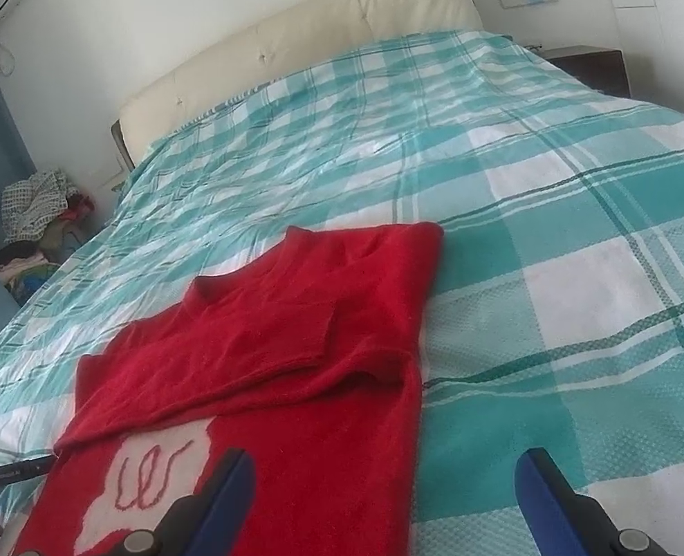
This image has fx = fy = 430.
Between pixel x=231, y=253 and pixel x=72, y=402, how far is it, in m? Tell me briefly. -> They're about 0.266 metres apart.
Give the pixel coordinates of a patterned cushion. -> No patterned cushion in view, so I can't say.
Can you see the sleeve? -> Yes.
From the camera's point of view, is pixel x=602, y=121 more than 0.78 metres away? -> No.
